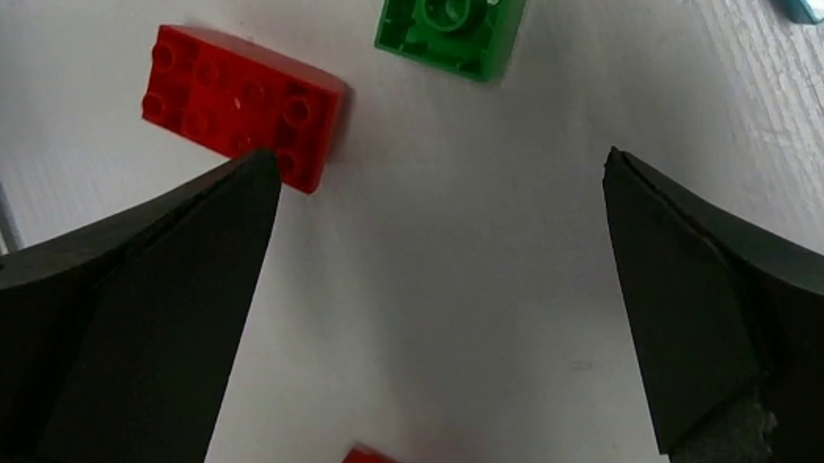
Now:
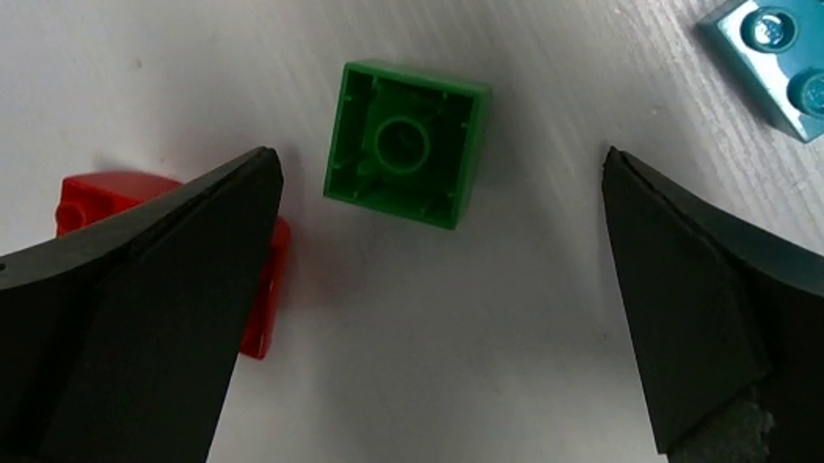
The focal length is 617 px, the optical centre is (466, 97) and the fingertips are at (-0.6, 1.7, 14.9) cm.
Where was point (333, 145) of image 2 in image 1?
[386, 0]
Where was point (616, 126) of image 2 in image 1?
[643, 9]
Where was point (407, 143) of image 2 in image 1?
[451, 4]
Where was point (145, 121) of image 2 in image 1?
out of view
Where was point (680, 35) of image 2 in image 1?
out of view
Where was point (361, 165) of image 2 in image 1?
[410, 25]
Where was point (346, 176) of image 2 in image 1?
[395, 31]
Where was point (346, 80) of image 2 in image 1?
out of view
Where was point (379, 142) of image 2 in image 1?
[425, 2]
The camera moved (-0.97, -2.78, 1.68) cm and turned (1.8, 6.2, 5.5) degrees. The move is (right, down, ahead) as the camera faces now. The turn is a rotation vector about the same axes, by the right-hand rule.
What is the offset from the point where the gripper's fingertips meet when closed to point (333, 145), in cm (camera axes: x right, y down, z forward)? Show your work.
Same point in image 1: (386, 0)
Lens distortion: small
Without the rotation = (386, 0) rotated by (-1.8, -6.2, -5.5) degrees = (309, 29)
Disparity in y = 29 - 145 = -116 px
Pixels from centre = 29 - 97 = -68 px
Depth = (focal length * move down - pixels from centre * move ahead) / disparity = (617 * (-2.78) - (-68) * 1.68) / (-116) = (-1715.26 - (-114.24)) / (-116) = -1601.02 / (-116) = 13.8 cm
Right of the camera = (x - centre x) * depth / focal length = (333 - 466) * 13.8 / 617 = -3.0 cm
Down from the camera = (y - centre y) * depth / focal length = (145 - 97) * 13.8 / 617 = 1.1 cm
From the fingertips = (right, down, depth) - fingertips = (-3.0, 1.1, 13.8) - (-0.6, 1.7, 14.9) = (-2.4, -0.6, -1.1) cm
Would closing now pinch that exact spot? maybe
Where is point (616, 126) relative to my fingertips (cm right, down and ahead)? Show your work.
Same point in image 1: (643, 9)
Lens distortion: small
Without the rotation = (643, 9) rotated by (-1.8, -6.2, -5.5) degrees = (564, 18)
Disparity in y = 18 - 126 = -108 px
Pixels from centre = 18 - 97 = -79 px
Depth = (focal length * move down - pixels from centre * move ahead) / disparity = (617 * (-2.78) - (-79) * 1.68) / (-108) = (-1715.26 - (-132.72)) / (-108) = -1582.54 / (-108) = 14.7 cm
Right of the camera = (x - centre x) * depth / focal length = (616 - 466) * 14.7 / 617 = 3.6 cm
Down from the camera = (y - centre y) * depth / focal length = (126 - 97) * 14.7 / 617 = 0.7 cm
From the fingertips = (right, down, depth) - fingertips = (3.6, 0.7, 14.7) - (-0.6, 1.7, 14.9) = (4.2, -1.0, -0.2) cm
Would closing now pinch that exact spot? maybe
